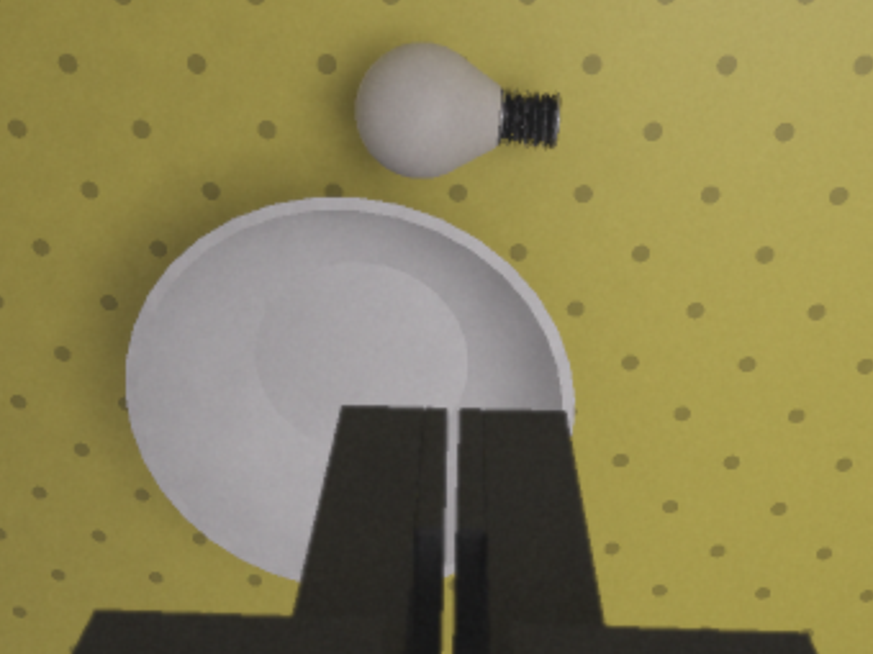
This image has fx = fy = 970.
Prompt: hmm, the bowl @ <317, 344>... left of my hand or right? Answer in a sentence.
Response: Aligning the TCP with the bowl @ <317, 344> requires a shift to the left.

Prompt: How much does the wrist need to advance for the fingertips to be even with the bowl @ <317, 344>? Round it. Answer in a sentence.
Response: The axial distance from the jaws to the bowl @ <317, 344> is 16cm.

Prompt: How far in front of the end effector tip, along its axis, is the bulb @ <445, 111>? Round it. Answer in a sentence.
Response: Only counting the approach direction, the bulb @ <445, 111> is forward of the fingertip plane by 14cm.

